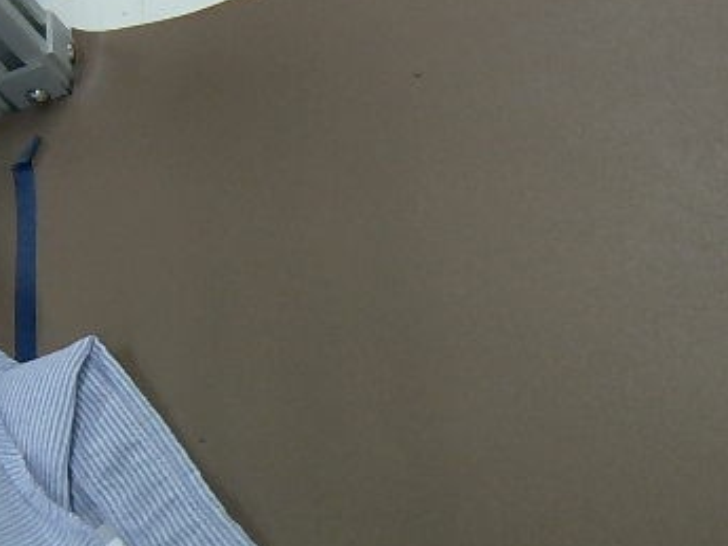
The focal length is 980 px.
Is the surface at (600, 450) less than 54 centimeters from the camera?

Yes

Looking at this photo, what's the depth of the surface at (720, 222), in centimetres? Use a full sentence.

The camera sees the surface at (720, 222) at a depth of 34.2 centimeters.

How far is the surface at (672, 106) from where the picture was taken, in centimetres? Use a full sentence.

The z-distance from the camera to the surface at (672, 106) is 37.0 centimeters.

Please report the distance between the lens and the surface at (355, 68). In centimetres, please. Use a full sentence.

In this image, the depth of the surface at (355, 68) is roughly 43.0 centimeters.

